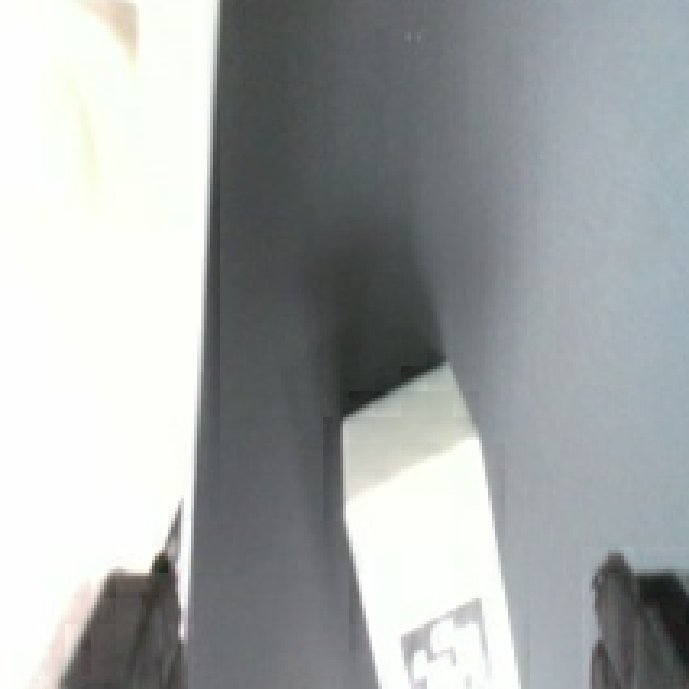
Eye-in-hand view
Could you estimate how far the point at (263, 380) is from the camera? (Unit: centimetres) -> approx. 14.3 centimeters
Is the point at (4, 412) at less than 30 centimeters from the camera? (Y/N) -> Y
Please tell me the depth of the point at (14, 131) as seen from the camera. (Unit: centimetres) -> approx. 13.0 centimeters
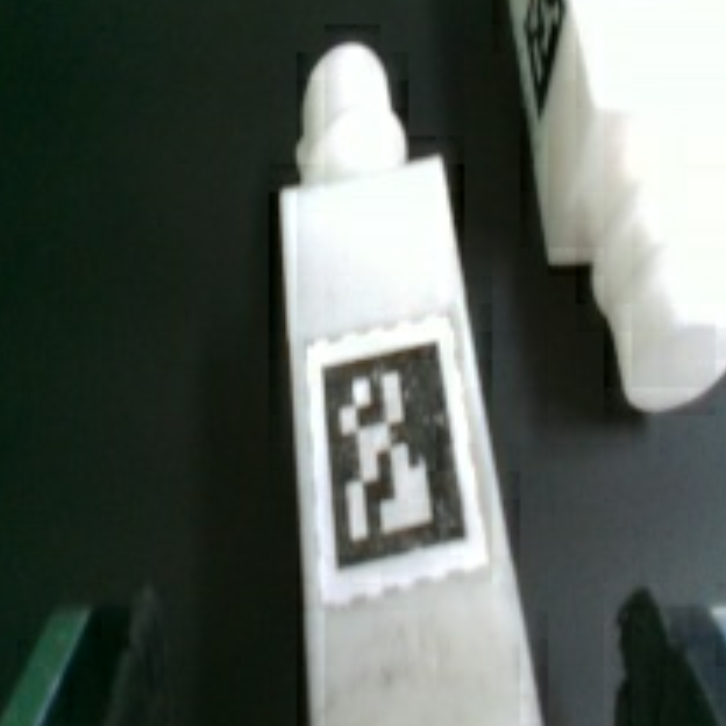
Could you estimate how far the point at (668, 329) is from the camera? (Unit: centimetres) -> approx. 10.2 centimeters
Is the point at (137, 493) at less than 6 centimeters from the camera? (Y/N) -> N
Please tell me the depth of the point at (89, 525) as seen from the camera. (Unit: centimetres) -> approx. 11.3 centimeters
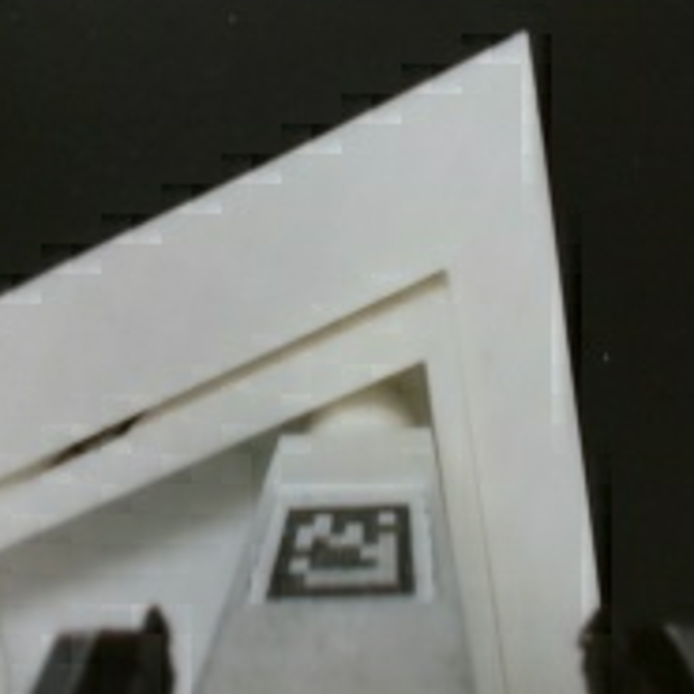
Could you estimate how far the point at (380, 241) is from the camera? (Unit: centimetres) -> approx. 11.4 centimeters
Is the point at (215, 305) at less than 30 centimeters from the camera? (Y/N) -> Y
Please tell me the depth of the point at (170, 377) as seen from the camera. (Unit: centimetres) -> approx. 11.9 centimeters
